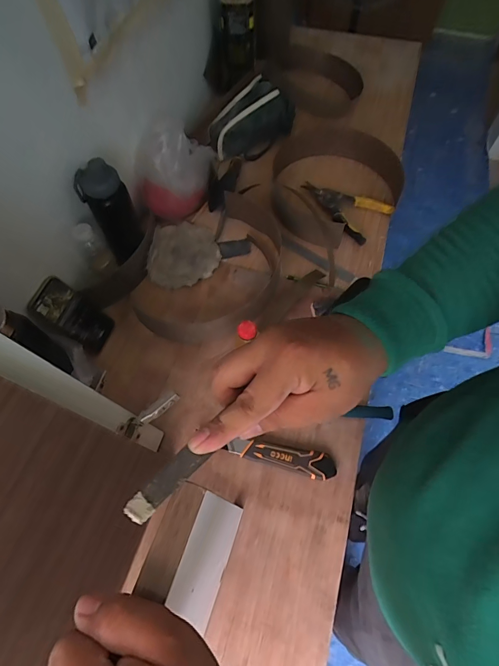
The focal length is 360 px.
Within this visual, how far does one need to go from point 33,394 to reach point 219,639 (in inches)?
17.93

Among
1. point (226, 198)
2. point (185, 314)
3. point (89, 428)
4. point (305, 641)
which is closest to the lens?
point (89, 428)

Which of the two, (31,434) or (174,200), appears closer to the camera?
(31,434)

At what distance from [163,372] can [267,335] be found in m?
0.532

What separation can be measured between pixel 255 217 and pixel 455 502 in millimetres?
773

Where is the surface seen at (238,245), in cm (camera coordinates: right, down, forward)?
(-2.8, -21.5, 89.0)

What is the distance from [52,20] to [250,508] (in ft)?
2.672

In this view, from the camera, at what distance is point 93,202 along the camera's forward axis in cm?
67.8

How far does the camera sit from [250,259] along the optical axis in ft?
2.868

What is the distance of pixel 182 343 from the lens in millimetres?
760

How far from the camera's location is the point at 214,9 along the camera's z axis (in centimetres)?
96.8

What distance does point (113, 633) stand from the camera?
188 millimetres

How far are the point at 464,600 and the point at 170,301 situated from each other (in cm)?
70.4

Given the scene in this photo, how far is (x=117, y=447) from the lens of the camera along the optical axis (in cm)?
52.1

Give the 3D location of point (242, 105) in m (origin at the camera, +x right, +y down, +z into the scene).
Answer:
(-0.018, -0.607, 0.970)

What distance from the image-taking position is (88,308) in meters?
0.734

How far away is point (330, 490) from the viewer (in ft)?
2.070

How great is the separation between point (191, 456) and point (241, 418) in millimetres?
41

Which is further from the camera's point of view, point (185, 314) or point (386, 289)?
point (185, 314)

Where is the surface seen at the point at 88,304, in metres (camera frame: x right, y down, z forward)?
(-0.326, -0.057, 0.736)

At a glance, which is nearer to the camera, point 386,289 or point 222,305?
point 386,289

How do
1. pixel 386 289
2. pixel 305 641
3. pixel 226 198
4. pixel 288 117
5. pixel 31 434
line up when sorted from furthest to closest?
pixel 288 117, pixel 226 198, pixel 305 641, pixel 31 434, pixel 386 289

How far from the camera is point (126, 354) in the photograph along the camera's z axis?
76.6cm
